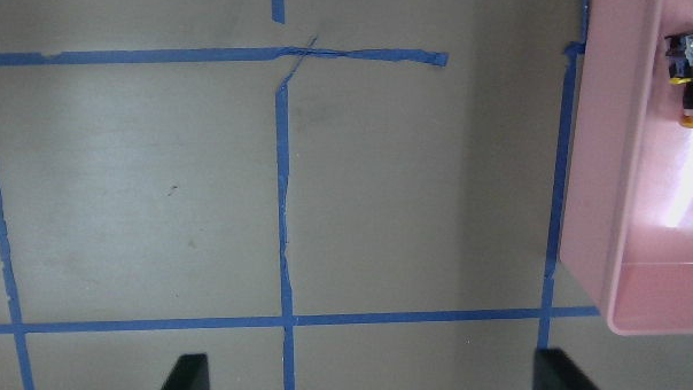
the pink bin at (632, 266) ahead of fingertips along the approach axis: 32 cm
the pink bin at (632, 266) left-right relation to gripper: right
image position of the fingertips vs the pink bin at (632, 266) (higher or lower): lower
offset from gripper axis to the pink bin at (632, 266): right 26 cm, then down 6 cm
